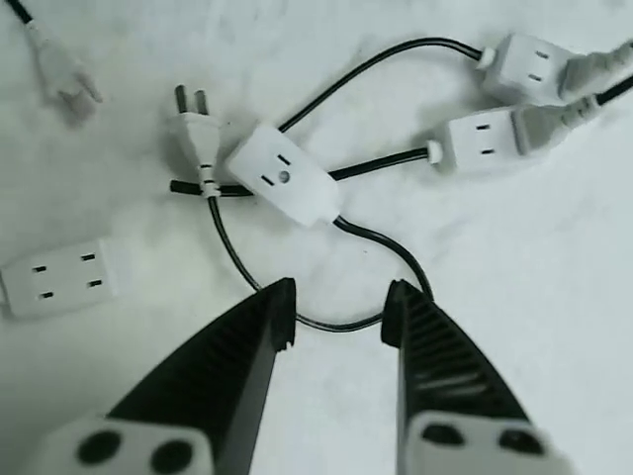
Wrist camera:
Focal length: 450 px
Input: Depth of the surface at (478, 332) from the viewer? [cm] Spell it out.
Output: Twenty-three centimetres
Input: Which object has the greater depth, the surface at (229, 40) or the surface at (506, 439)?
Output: The surface at (229, 40)
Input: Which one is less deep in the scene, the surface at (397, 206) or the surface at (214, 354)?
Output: The surface at (214, 354)
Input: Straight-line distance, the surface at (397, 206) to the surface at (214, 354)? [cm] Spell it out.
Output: Fifteen centimetres
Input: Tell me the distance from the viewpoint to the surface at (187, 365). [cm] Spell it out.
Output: Ten centimetres
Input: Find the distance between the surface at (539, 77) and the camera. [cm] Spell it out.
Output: Twenty-two centimetres
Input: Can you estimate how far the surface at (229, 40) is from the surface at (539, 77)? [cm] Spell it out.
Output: Fifteen centimetres
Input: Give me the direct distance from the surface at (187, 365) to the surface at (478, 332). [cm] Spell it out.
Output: Eighteen centimetres
